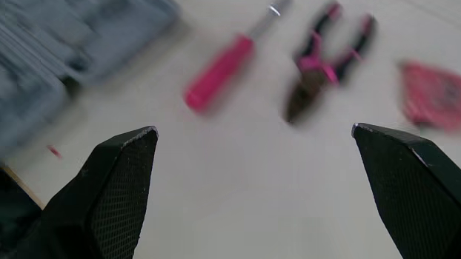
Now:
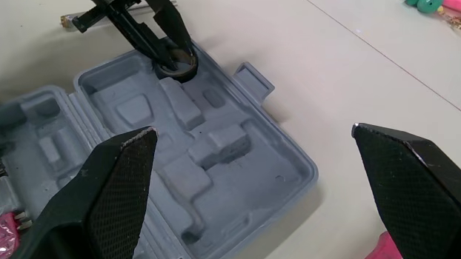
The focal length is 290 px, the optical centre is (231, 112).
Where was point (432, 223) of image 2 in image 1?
on the gripper
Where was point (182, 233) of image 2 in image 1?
[69, 62]
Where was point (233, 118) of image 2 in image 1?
out of view
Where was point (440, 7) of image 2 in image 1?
out of view
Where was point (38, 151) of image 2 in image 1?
out of view
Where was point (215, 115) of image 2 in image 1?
out of view
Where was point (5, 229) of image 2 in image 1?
out of view
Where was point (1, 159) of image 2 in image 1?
out of view
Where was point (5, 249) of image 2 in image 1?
out of view
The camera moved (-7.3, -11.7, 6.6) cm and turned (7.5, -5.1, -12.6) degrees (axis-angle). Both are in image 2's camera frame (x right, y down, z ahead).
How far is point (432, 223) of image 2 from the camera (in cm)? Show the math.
Match in image 1: it moves with the camera, so can't triangulate
Depth: about 6.3 cm
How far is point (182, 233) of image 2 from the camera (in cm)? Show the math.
Match in image 1: (69, 62)
Lens distortion: small
Corrected for the turn = (69, 62) rotated by (-7.5, 5.1, 12.6) degrees = (114, 72)
Disparity in y = 72 - 233 = -161 px
Pixels from centre = 72 - 112 = -40 px
Depth = (focal length * move down - pixels from centre * move ahead) / disparity = (290 * (-11.7) - (-40) * 6.6) / (-161) = (-3393 - (-264)) / (-161) = -3129 / (-161) = 19.4 cm
